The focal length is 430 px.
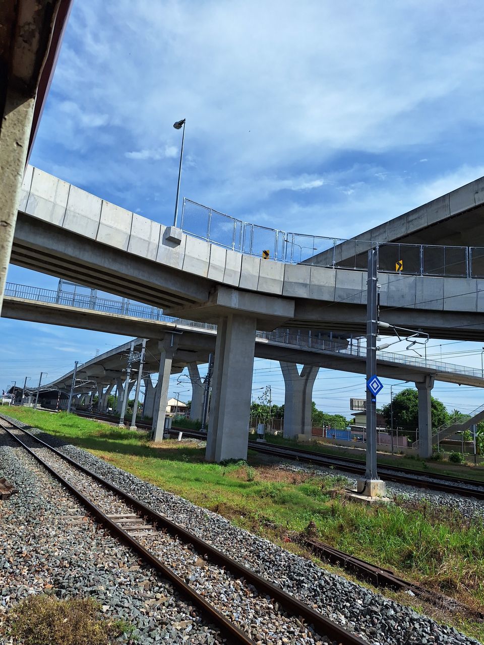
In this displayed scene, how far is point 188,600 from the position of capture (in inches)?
216

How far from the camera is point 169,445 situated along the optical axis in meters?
27.8

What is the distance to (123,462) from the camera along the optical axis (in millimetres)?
18203

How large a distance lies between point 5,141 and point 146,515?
9.04 metres

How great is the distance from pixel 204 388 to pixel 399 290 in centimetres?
2896

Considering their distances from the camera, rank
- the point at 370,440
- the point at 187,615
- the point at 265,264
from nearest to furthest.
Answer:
1. the point at 187,615
2. the point at 370,440
3. the point at 265,264

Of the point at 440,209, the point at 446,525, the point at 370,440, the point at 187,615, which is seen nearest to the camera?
the point at 187,615

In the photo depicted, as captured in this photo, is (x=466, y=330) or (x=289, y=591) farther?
(x=466, y=330)

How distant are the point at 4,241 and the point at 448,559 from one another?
836 centimetres

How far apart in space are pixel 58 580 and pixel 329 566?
432 centimetres

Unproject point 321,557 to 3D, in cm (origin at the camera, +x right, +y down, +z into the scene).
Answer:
(146, 427, 780)

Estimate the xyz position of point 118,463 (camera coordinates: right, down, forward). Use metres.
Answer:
(-5.06, 5.81, 17.58)

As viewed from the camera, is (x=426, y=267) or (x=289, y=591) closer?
(x=289, y=591)

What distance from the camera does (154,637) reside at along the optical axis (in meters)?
4.55

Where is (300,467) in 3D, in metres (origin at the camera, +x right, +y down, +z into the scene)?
(2.70, 6.73, 19.88)

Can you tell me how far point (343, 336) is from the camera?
141ft

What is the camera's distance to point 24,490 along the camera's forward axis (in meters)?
11.2

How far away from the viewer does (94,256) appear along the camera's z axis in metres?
16.0

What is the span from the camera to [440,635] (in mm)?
4871

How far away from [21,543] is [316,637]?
5.19 meters

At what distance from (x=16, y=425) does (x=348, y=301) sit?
26.5 meters

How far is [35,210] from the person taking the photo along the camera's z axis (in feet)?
45.3

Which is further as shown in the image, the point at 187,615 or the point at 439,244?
the point at 439,244
